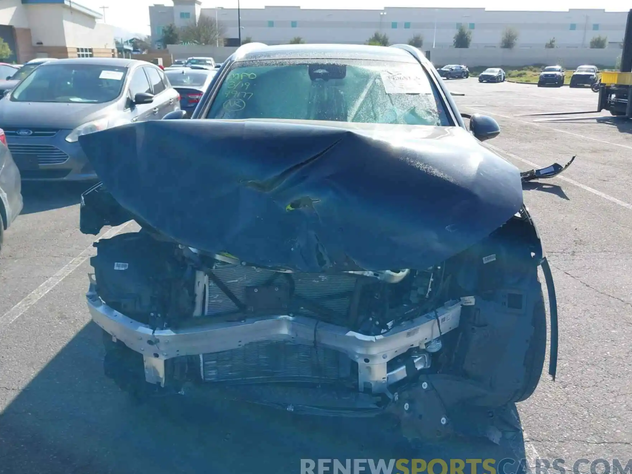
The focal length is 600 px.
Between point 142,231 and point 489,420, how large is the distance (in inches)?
83.4

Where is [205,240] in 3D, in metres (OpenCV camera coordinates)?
(-0.49, 0.01, 2.68)

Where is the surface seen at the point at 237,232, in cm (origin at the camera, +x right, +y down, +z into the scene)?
(-35, -2, 265)

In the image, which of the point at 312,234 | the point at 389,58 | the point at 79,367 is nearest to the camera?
the point at 312,234

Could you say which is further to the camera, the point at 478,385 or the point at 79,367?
the point at 79,367

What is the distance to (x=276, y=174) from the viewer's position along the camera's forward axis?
2699mm

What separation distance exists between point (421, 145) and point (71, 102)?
731cm

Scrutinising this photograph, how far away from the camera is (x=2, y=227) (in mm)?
5742

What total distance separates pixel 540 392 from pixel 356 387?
1492 mm

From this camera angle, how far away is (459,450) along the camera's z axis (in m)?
3.18

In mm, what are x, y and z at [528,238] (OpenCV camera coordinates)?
(1053, 8, 2969)

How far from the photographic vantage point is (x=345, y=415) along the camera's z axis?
2.79 metres

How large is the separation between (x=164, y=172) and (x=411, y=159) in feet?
3.89

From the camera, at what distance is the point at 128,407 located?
348cm

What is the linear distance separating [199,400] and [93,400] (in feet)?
2.84

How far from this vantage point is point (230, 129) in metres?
2.98

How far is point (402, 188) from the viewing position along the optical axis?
105 inches

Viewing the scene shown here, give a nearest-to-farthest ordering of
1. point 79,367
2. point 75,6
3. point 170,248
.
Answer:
1. point 170,248
2. point 79,367
3. point 75,6

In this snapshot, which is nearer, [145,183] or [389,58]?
[145,183]

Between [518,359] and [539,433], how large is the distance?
0.65 m

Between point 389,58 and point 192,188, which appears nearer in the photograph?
point 192,188

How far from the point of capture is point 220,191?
9.11 feet

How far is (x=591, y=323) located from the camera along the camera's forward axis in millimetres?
4636
